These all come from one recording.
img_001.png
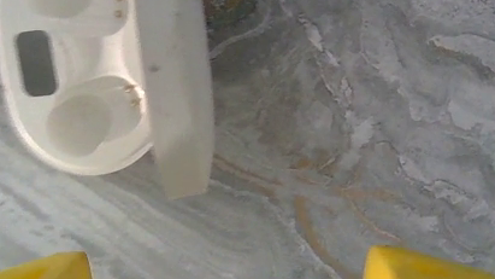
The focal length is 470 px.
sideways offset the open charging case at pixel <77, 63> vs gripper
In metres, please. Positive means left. 0.04
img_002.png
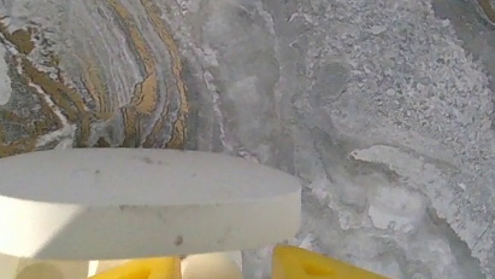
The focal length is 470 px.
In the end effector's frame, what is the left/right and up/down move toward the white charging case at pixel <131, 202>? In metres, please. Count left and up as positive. 0.01, 0.03
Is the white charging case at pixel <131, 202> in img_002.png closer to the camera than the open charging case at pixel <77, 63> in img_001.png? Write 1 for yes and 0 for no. 1
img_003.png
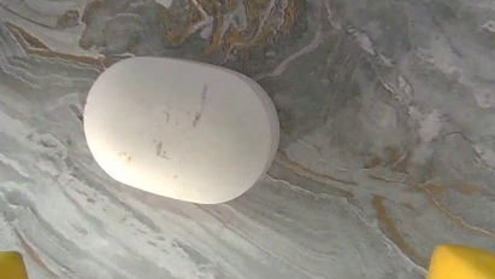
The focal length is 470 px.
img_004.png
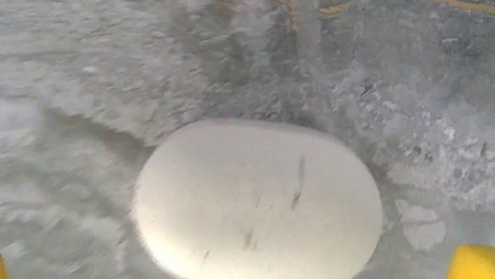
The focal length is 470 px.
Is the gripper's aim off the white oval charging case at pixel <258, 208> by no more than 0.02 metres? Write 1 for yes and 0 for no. 1
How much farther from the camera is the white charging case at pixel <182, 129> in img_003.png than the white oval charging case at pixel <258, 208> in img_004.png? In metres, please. 0.03
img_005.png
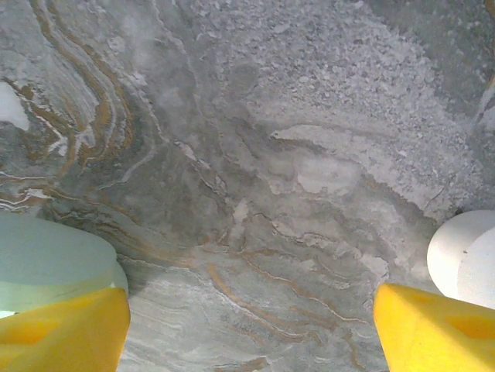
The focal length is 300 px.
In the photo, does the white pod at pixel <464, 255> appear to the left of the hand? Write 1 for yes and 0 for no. 0
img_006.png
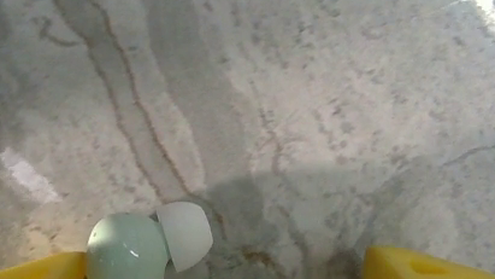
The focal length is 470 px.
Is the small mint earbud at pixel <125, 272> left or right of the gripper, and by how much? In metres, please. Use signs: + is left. 0.02
